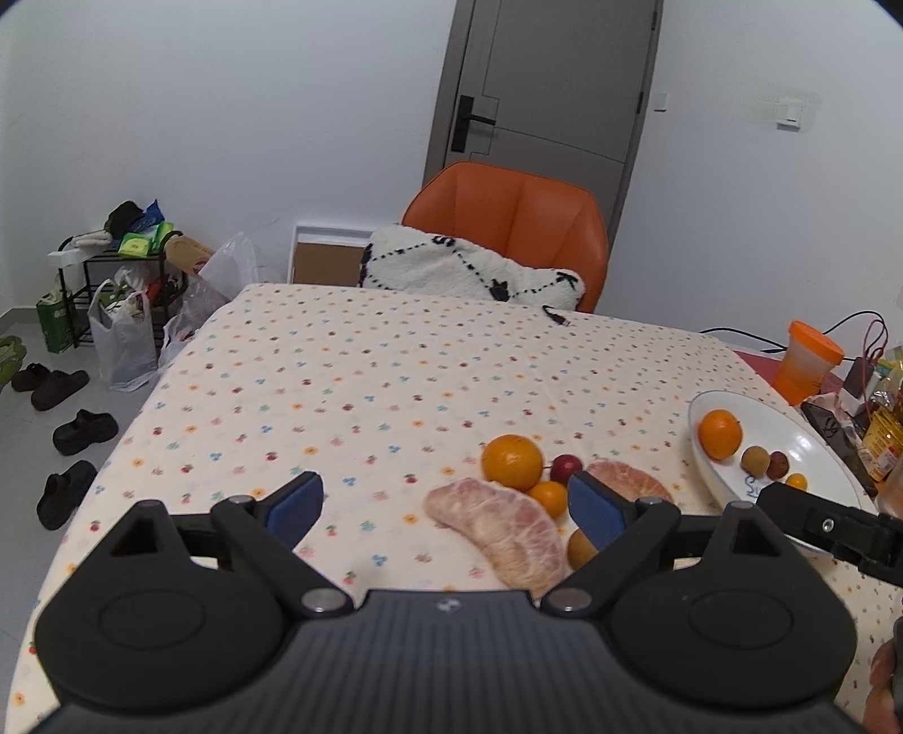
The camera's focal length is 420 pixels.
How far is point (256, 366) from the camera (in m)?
0.326
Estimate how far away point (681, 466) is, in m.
0.304
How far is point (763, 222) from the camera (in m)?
0.915
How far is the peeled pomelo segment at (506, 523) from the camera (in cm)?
23.0
